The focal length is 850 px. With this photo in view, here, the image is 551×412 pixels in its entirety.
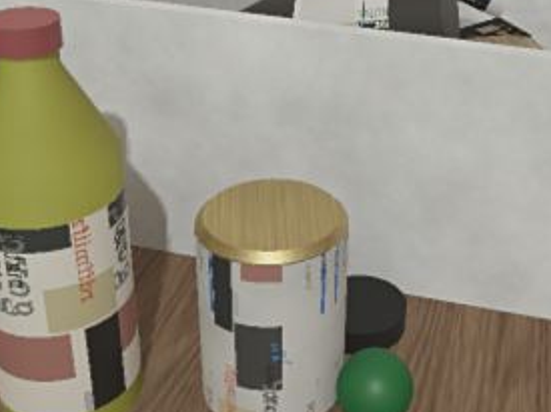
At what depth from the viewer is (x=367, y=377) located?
1.398 ft

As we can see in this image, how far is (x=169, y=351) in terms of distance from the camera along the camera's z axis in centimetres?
50.3

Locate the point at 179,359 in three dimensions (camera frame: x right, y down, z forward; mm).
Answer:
(-52, 84, 497)

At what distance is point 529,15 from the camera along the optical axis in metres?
0.995

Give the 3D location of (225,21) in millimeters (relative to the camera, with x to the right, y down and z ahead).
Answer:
(-29, -106, 485)

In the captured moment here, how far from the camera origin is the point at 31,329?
413 mm

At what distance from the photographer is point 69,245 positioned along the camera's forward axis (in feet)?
1.292

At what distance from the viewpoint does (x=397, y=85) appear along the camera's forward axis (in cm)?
46.9

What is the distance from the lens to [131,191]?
1.871ft

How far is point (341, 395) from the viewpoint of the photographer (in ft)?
1.424

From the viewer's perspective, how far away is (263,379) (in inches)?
16.69

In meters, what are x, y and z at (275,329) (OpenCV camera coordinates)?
(0.001, 0.056, 0.408)
